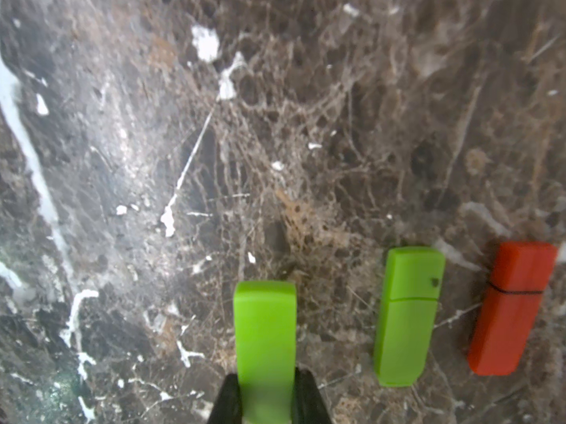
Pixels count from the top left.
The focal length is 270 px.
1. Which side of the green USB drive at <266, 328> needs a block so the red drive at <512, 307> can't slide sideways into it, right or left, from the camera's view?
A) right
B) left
A
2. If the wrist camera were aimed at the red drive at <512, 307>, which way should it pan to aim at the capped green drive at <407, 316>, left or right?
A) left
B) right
A
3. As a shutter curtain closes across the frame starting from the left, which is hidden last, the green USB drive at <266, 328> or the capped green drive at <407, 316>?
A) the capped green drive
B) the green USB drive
A
